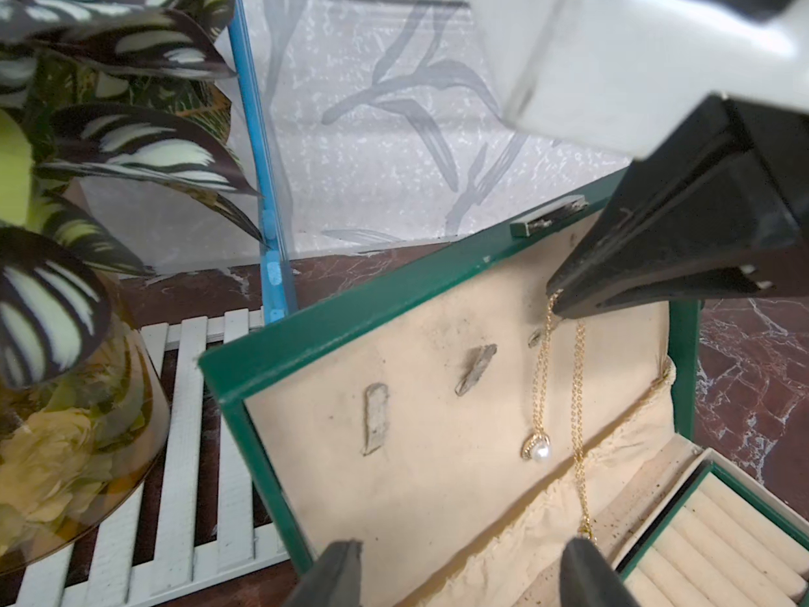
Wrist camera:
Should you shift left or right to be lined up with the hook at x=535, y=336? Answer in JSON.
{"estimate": "right"}
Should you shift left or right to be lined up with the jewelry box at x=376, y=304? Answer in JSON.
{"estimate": "left"}
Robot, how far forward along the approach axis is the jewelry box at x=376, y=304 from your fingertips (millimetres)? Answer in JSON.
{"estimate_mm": 55}
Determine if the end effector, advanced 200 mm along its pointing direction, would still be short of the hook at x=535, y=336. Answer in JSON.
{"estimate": false}
